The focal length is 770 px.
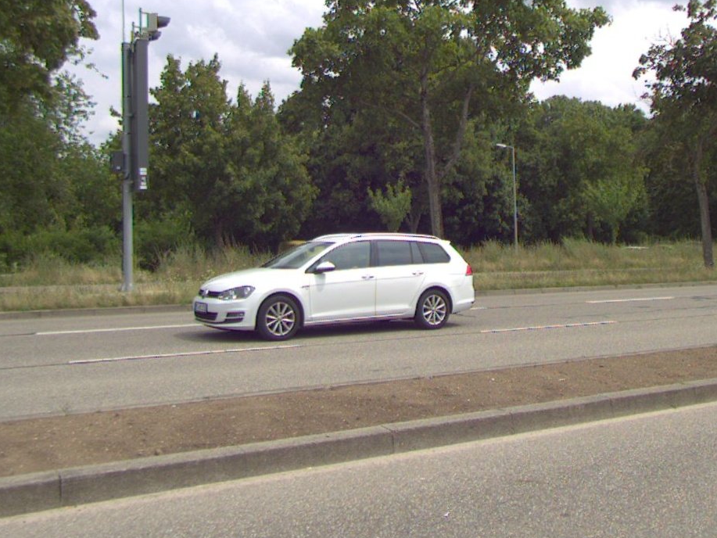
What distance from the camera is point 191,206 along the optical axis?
39.0 metres

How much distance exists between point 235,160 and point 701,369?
31657mm

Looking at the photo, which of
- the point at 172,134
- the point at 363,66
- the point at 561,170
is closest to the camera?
the point at 363,66

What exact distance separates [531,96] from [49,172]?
600 inches

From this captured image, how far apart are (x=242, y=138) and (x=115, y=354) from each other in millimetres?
28631

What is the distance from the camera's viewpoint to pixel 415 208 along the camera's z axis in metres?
45.4

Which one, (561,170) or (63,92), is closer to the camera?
(63,92)

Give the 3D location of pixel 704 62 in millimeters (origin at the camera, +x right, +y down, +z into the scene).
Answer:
(11288, -6452, 24515)

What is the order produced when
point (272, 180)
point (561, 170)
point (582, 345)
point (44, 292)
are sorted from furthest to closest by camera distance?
point (561, 170) → point (272, 180) → point (44, 292) → point (582, 345)

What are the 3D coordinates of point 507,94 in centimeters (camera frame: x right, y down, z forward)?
(479, -539, 2429)

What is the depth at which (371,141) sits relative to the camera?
4661 cm

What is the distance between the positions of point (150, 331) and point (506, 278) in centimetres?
579

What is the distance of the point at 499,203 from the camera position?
155 ft

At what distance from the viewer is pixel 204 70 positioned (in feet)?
125

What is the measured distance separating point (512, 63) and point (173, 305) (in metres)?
12.7

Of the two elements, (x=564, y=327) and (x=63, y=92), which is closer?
(x=564, y=327)

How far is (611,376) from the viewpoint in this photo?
22.3ft

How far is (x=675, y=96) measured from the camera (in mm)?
27179

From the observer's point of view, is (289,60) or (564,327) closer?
(564,327)

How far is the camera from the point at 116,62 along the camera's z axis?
17.2 m

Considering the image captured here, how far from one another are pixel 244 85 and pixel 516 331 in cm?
2924

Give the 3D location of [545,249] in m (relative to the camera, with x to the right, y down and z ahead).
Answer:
(7.74, -0.80, 31.65)

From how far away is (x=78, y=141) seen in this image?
2465 centimetres
